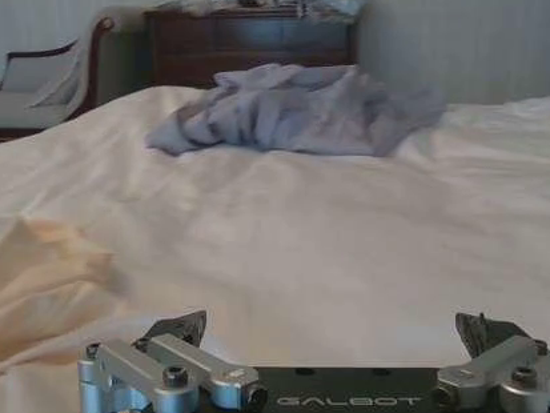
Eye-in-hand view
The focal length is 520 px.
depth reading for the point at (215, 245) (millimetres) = 497
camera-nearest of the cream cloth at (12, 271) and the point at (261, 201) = cream cloth at (12, 271)
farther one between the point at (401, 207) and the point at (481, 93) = point at (481, 93)
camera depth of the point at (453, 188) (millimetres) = 647
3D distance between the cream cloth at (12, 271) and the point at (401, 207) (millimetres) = 381
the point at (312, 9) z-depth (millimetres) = 2664
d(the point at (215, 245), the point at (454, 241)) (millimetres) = 225
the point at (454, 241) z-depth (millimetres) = 481
